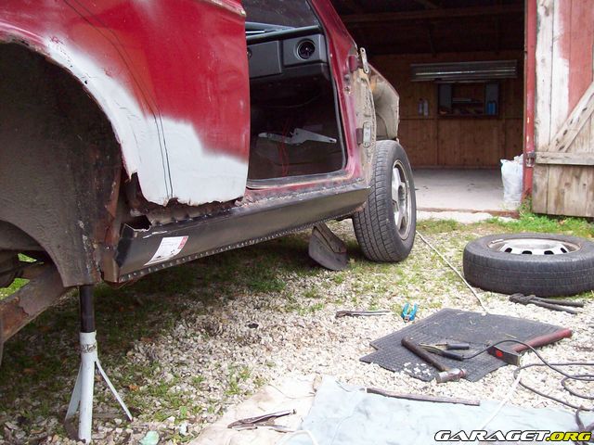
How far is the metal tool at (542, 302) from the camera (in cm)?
218.6
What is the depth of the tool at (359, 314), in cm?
209.7
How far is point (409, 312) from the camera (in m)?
2.08
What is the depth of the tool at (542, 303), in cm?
218.6
